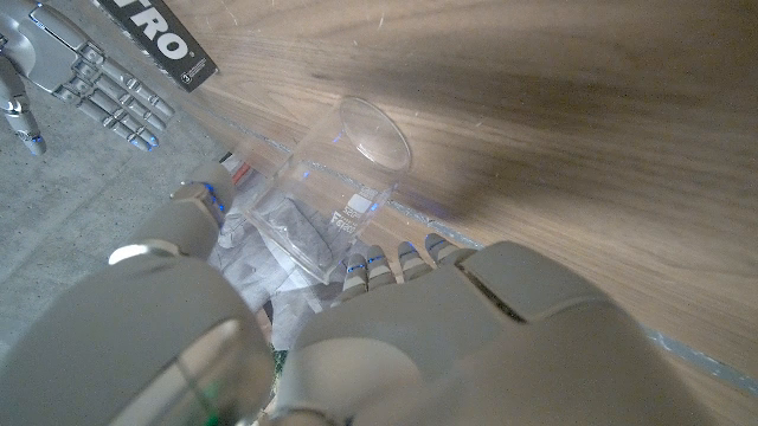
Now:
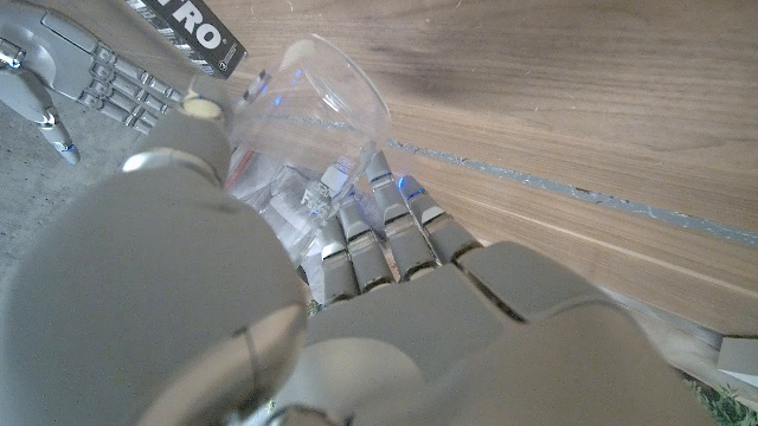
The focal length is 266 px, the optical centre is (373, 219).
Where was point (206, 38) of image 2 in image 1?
[169, 48]
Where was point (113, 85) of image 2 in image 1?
[96, 85]
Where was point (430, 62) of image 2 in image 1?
[370, 97]
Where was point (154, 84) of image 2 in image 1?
[140, 90]
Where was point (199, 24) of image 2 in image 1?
[163, 32]
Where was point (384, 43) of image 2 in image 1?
[322, 69]
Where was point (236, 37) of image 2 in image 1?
[207, 52]
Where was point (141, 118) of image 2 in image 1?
[121, 121]
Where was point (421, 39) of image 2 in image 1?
[355, 67]
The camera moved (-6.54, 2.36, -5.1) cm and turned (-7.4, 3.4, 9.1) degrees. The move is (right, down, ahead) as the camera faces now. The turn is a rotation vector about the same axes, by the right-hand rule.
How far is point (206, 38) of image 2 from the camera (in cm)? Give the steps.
Match in image 1: (169, 48)
Lens distortion: small, but non-square pixels can throw off triangulation
Depth ≈ 28.2 cm
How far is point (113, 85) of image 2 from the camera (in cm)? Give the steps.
Match in image 1: (96, 85)
Lens distortion: small, but non-square pixels can throw off triangulation
Depth ≈ 38.3 cm
